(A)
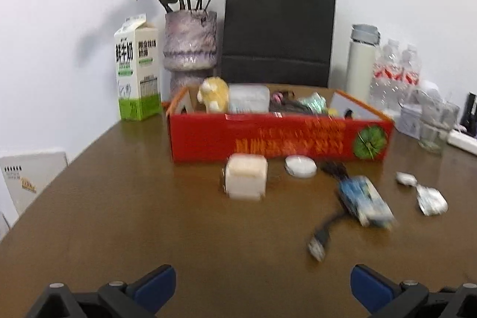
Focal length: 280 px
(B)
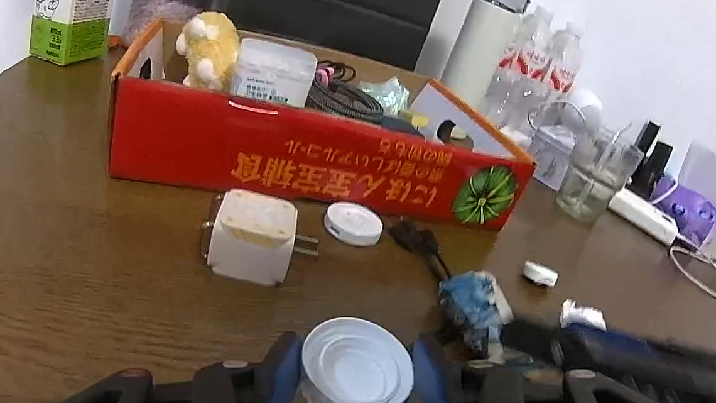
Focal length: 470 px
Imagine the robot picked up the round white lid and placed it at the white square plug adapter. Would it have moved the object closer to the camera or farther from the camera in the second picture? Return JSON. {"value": "farther"}
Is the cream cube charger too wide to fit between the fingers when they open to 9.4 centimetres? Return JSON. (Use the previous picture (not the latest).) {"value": false}
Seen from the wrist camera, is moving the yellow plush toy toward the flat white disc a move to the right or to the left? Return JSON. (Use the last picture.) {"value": "right"}
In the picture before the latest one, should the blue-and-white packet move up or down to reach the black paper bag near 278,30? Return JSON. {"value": "up"}
